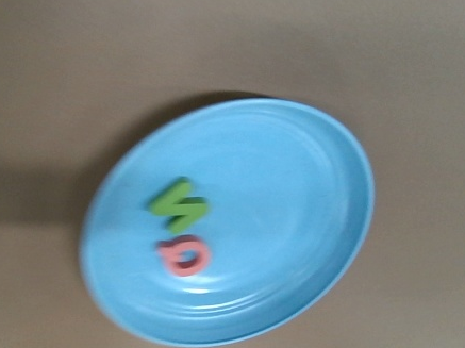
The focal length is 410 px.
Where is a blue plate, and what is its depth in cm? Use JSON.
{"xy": [301, 192], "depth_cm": 28.8}
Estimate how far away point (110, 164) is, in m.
0.248
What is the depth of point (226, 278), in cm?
31.6
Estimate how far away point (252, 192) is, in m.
0.280
